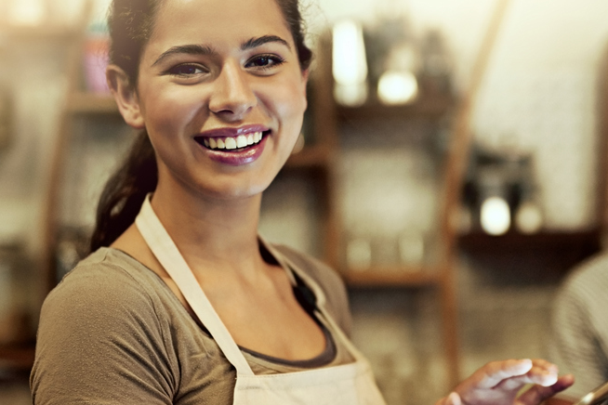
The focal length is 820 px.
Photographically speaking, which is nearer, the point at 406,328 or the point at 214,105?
the point at 214,105

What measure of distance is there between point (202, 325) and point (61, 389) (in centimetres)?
17

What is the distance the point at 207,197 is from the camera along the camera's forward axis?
942mm

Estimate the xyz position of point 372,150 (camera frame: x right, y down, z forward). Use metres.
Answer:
(0.26, -0.19, 3.04)

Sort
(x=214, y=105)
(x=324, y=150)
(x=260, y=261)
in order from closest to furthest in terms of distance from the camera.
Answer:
(x=214, y=105) < (x=260, y=261) < (x=324, y=150)

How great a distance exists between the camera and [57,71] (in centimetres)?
310

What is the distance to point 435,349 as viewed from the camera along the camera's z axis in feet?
9.74

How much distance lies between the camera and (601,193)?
2.81 meters

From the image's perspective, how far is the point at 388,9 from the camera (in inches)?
115

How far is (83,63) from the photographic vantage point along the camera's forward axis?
2864mm

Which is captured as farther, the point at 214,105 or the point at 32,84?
the point at 32,84

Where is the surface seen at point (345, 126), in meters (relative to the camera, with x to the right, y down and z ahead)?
(0.16, -0.28, 3.05)

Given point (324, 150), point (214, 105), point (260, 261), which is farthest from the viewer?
point (324, 150)

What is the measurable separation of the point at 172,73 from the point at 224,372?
32cm

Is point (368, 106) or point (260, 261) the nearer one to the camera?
point (260, 261)

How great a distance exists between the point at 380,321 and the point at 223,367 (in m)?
2.14

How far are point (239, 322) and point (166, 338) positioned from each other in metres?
0.12

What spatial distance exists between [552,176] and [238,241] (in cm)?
223

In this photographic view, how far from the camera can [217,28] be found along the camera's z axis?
88 centimetres

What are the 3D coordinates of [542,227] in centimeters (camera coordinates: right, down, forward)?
(83, 8, 278)

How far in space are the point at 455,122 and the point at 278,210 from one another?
0.72 metres

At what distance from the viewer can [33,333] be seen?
2771 mm

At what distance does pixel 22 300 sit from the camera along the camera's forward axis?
2.82 m
